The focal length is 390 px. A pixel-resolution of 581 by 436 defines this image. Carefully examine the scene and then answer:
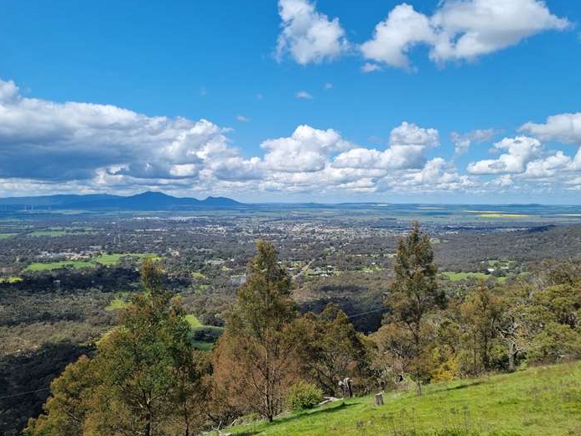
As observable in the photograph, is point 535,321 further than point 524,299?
No

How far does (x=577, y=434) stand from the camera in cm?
1196

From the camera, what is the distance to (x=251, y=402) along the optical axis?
113ft

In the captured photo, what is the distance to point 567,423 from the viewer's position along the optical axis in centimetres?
1356

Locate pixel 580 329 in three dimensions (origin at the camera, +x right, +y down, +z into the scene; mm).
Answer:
(35124, 13646, 47829)

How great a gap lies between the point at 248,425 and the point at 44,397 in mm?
60776

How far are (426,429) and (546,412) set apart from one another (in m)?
5.10

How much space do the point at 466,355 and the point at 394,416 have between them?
2908 cm

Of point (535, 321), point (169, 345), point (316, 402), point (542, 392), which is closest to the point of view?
point (542, 392)

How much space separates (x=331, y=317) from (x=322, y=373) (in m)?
13.0

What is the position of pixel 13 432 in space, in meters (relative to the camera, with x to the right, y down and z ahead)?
(-40.51, 31.44, 57.31)

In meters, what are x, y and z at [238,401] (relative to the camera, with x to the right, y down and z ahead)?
(-4.77, 16.81, 35.94)

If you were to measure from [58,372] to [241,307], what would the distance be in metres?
71.8

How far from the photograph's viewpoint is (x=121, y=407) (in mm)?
23194

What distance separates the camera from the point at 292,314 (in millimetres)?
26544

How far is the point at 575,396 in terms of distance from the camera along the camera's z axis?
16543 mm

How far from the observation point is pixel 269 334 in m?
26.4

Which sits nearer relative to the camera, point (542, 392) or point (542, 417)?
point (542, 417)

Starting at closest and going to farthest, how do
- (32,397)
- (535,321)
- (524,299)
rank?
(535,321), (524,299), (32,397)

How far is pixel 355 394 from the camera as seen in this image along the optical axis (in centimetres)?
4368

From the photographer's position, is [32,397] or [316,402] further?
[32,397]

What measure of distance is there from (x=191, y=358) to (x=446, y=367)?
34607mm

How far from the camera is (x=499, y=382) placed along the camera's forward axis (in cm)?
2461
